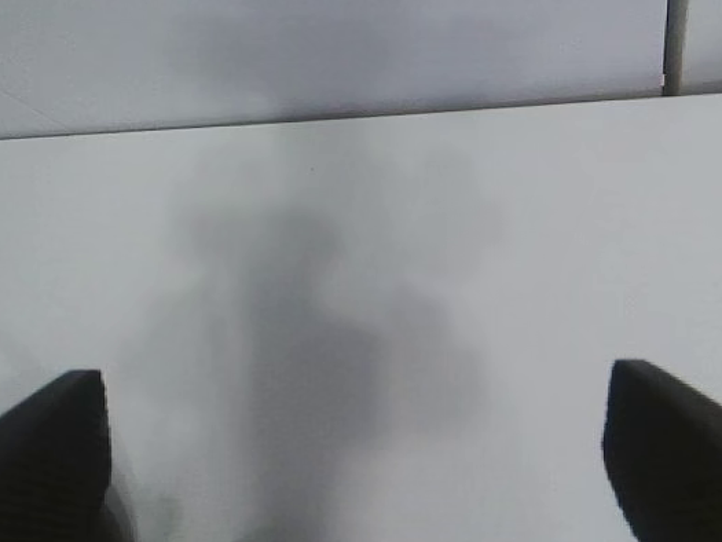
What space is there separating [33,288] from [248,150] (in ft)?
0.672

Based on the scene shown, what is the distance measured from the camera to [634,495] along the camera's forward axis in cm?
11.4

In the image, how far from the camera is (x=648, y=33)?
43.6 centimetres

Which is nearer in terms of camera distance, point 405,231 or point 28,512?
point 28,512

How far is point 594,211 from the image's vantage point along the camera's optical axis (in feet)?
1.391

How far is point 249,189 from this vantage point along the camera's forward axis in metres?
0.512

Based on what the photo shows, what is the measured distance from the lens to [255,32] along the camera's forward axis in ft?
1.482

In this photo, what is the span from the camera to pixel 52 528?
0.332ft

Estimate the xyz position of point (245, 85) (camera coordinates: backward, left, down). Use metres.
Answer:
(-0.506, 0.087, -0.139)

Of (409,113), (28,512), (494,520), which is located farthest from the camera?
(409,113)

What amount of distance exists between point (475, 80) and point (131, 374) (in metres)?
0.321

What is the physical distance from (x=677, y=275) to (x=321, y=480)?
23.6 centimetres

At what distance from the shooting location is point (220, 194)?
518 mm

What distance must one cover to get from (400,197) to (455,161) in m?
0.044

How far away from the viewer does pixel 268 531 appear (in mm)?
417

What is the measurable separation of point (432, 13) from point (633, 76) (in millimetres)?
151

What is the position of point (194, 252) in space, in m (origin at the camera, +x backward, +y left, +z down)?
(-0.507, 0.124, -0.014)

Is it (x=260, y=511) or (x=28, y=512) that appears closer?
(x=28, y=512)

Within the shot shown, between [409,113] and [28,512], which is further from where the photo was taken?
[409,113]

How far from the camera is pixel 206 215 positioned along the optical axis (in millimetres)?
516

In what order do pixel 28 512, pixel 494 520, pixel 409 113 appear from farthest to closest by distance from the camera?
1. pixel 409 113
2. pixel 494 520
3. pixel 28 512

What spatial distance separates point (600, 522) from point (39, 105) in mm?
497

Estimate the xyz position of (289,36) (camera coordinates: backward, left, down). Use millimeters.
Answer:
(-453, 48, -158)
